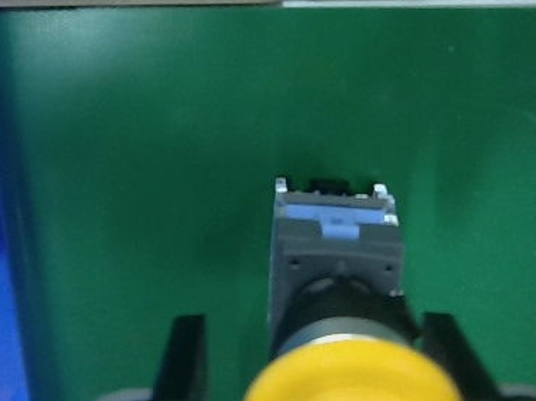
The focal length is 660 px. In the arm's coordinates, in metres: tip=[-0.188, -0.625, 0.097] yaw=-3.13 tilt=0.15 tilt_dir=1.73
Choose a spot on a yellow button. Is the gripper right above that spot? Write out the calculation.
Yellow button: pixel (356, 397)
Going straight down, the gripper lands at: (301, 287)
Gap right in the image ≈ 0.005 m
Gap up in the image ≈ 0.015 m, after correcting for the viewing angle (in raw pixels, the point is below the landing spot)
Image right, in the arm's axes = (cos(yaw), sin(yaw)) = (cos(-3.13), sin(-3.13)) = (-1.000, -0.012)
Image up, in the arm's axes = (-sin(yaw), cos(yaw)) = (0.012, -1.000)
Move = gap right × image right + gap up × image up = 0.005 × (-1.000, -0.012) + 0.015 × (0.012, -1.000) = (-0.005, -0.015) m
New position = tip + move = (-0.188, -0.625) + (-0.005, -0.015) = (-0.193, -0.640) m
Distance to move = √((-0.005)² + (-0.015)²) = 0.016 m
Lined up (within 0.02 m)? 0.016 < 0.02, so yes
